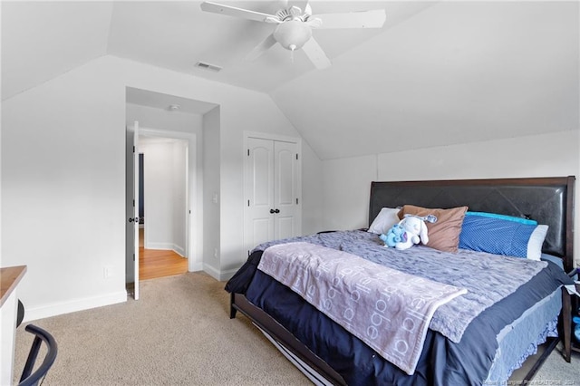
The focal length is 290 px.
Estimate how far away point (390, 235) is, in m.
2.705
